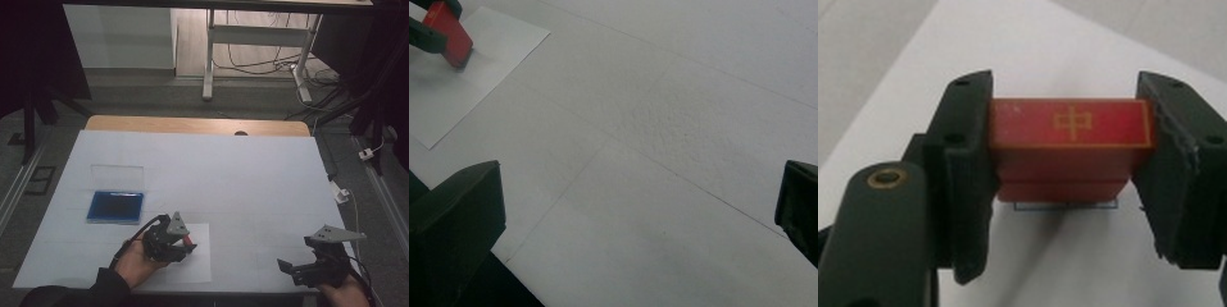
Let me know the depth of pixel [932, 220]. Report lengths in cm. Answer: 7.3
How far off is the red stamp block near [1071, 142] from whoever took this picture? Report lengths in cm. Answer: 9.5
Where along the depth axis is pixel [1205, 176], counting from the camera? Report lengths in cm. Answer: 7.9
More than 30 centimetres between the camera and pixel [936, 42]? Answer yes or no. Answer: No
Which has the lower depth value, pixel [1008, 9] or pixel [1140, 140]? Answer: pixel [1140, 140]
